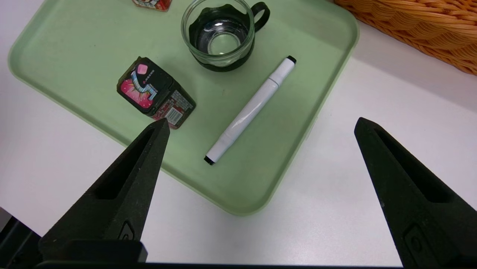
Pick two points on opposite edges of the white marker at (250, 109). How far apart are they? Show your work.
Real size ≈ 15.3 cm
Edges: (207, 162), (293, 58)
Size in the image = √((293 − 207)² + (162 − 58)²) = 135 px
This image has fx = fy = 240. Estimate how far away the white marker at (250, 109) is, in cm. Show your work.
Depth = focal length × real size / size in the image = 240 × 15.3 / 135 = 27.2 cm
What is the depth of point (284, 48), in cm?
29.3
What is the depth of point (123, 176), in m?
0.084
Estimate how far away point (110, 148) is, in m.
0.292
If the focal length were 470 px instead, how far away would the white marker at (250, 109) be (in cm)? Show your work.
Depth = focal length × real size / size in the image = 470 × 15.3 / 135 = 53.3 cm
